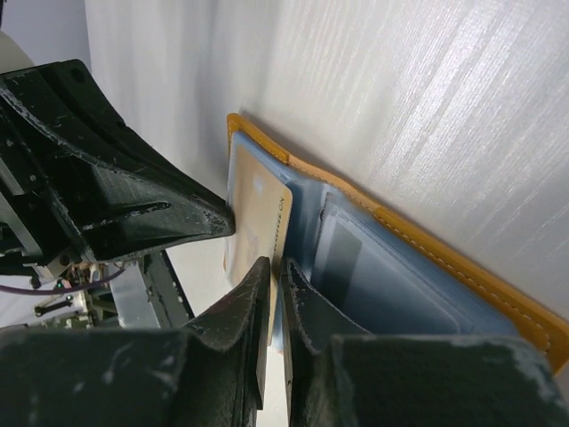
**Question:** To reach the card holder near 392,277, does the gold card near 261,200 need to go left or right, judging by the image?
**Answer:** right

**Question:** Is the card holder near 392,277 farther from the camera or closer to it than the gold card near 261,200?
**Answer:** closer

**Question:** On screen, must the gold card near 261,200 move down or up to reach the card holder near 392,277?
**Answer:** down

